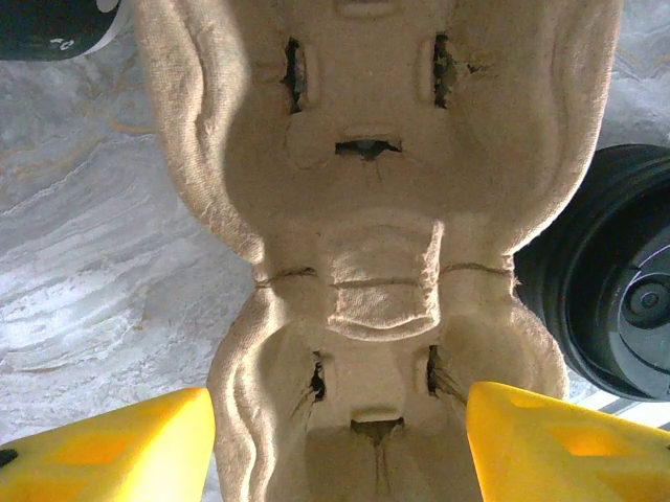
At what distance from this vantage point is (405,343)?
157mm

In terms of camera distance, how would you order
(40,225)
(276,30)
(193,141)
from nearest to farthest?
(193,141) < (276,30) < (40,225)

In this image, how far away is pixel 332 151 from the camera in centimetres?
13.7

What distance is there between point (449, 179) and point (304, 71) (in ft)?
0.185

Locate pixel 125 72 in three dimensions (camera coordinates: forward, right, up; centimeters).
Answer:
(15.8, -8.2, 7.0)

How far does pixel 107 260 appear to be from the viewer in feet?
0.602

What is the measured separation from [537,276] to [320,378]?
9.0 centimetres

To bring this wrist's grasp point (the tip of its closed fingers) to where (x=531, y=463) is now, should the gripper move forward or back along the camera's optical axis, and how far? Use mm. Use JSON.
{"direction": "back", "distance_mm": 28}

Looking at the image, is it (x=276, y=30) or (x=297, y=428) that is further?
(x=297, y=428)

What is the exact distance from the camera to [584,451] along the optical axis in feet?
0.228

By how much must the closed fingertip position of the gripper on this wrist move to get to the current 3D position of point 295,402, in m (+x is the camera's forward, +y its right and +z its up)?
(0.052, -0.016, -0.018)

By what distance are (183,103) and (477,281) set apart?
0.087 metres

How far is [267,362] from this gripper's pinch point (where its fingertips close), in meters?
0.041

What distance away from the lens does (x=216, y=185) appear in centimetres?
10.2

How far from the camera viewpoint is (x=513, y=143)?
0.349 ft

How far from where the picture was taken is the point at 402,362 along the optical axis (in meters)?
0.160

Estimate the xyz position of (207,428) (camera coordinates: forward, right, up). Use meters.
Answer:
(0.092, -0.029, -0.040)

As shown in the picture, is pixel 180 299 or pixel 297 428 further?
pixel 180 299

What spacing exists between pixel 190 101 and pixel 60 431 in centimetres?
7.2

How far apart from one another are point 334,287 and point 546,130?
6.5 centimetres

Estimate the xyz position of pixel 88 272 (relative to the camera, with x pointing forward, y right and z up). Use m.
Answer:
(0.185, -0.113, -0.010)

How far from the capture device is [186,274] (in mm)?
186

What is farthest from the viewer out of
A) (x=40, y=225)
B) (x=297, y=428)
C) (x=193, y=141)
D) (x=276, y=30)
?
(x=40, y=225)

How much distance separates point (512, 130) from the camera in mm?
106

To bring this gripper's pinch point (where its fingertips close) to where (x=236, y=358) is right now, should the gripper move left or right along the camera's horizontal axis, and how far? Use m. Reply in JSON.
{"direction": "left", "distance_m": 0.030}

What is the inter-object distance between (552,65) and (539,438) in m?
0.080

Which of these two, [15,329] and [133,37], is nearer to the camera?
[133,37]
